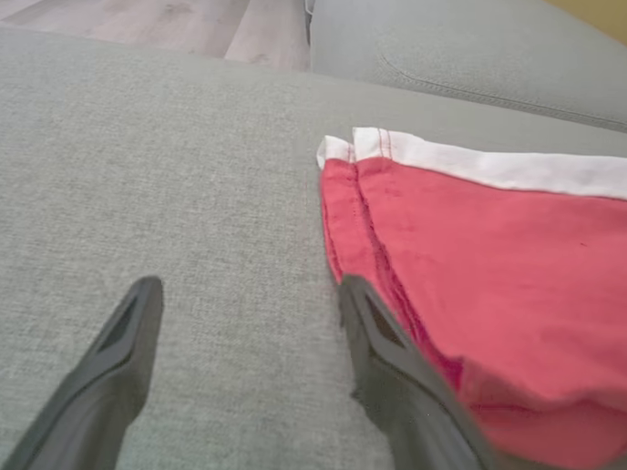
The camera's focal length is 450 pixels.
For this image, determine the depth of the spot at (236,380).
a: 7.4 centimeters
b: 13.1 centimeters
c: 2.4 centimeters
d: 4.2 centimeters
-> b: 13.1 centimeters
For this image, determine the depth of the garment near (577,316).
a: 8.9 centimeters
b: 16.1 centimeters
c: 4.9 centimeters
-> b: 16.1 centimeters
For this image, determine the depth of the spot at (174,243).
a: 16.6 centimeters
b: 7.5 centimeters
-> a: 16.6 centimeters
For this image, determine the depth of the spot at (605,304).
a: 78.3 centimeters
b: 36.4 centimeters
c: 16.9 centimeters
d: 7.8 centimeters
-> c: 16.9 centimeters
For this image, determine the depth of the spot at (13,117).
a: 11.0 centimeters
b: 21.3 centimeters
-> b: 21.3 centimeters
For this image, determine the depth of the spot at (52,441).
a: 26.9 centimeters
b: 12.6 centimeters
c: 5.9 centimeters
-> c: 5.9 centimeters
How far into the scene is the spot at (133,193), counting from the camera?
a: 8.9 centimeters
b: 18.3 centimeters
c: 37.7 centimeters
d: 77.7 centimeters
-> b: 18.3 centimeters
